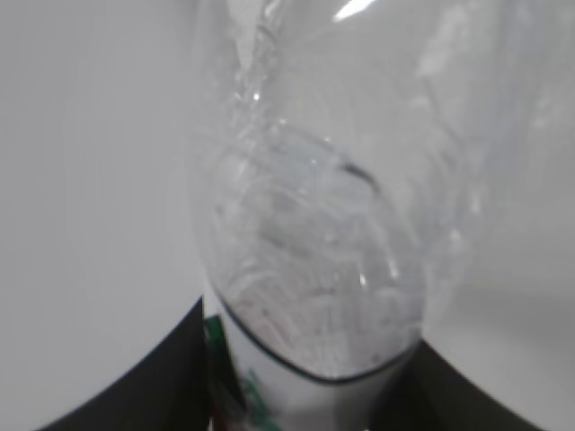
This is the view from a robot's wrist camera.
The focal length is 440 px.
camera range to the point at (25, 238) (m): 0.310
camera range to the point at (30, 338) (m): 0.303
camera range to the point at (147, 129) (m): 0.358
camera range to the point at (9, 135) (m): 0.315
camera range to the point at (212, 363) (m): 0.096
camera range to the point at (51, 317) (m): 0.311
